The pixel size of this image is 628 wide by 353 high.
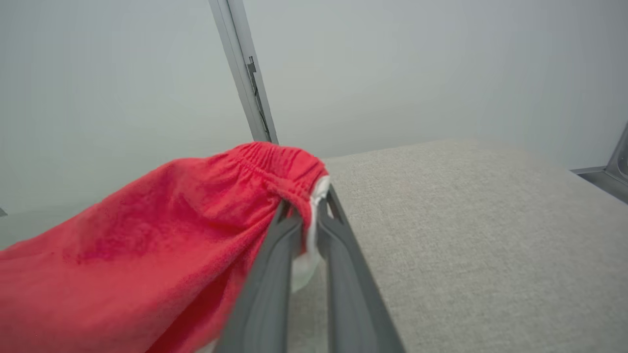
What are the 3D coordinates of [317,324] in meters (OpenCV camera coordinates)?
(0.004, 0.103, 0.162)

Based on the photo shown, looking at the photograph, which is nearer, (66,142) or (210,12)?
(210,12)

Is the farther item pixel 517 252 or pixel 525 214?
pixel 525 214

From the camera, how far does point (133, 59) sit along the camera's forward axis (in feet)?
1.731

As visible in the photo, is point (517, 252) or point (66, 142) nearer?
point (517, 252)

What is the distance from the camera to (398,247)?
8.00 inches

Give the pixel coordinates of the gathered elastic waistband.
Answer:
[275,156]

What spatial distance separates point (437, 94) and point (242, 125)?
0.494 meters

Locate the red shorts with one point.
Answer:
[172, 236]

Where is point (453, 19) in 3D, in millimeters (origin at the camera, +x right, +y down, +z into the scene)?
(302, -331, 497)

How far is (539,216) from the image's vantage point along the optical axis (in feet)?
0.675

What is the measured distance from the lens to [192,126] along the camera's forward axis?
616mm

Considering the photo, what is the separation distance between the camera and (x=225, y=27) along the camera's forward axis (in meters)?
0.504

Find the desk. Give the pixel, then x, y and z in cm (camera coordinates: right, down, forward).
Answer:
(466, 220), at (14.1, 4.2, 21.6)

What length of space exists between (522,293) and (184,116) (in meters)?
0.683

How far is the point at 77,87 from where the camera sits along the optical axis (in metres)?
0.555

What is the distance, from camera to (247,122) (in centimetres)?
61.4

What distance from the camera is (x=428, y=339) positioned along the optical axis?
14.4cm

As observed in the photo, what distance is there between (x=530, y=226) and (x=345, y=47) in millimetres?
474

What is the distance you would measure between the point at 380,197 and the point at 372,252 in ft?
0.253
